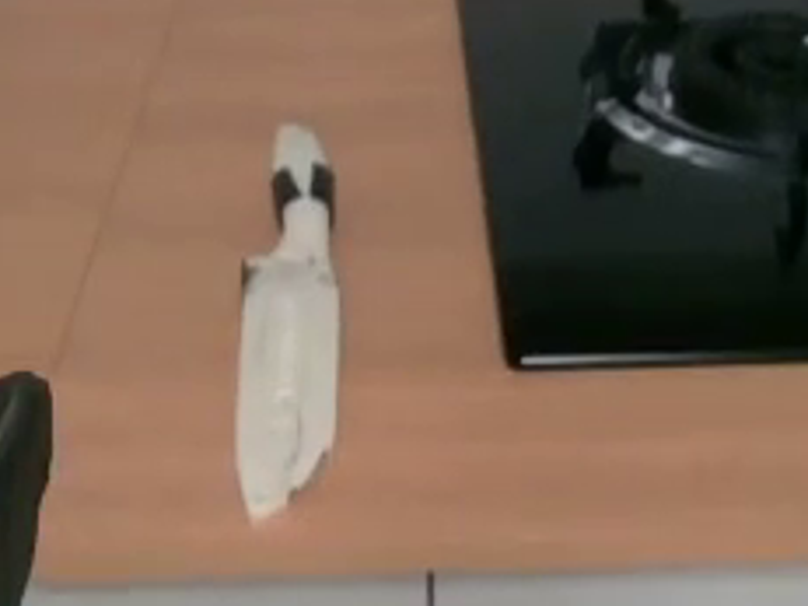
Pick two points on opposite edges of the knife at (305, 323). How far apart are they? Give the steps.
Real size ≈ 4.3 cm
Endpoints: (243, 320), (341, 325)
Apparent size = sqrt((341 - 243)^2 + (325 - 320)^2) = 98 px
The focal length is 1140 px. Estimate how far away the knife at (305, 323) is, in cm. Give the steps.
Distance from the camera = focal length * real size / apparent size = 1140 * 4.3 / 98 = 50.0 cm
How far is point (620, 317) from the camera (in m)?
0.503
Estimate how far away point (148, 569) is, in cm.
41.6
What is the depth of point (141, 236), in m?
0.560
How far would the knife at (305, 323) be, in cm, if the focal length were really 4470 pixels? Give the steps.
Distance from the camera = focal length * real size / apparent size = 4470 * 4.3 / 98 = 196.1 cm
